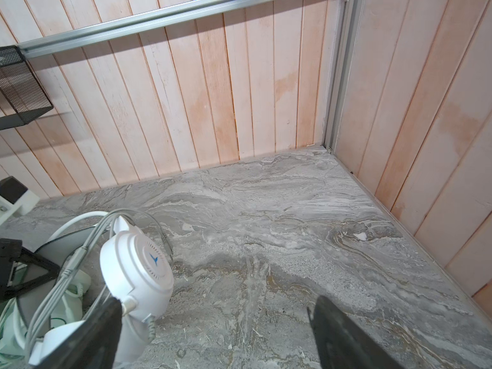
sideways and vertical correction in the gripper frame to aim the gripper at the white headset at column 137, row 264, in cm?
Go 7.7 cm left and 7.5 cm down.
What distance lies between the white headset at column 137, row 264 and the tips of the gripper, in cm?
It's 14.5 cm.
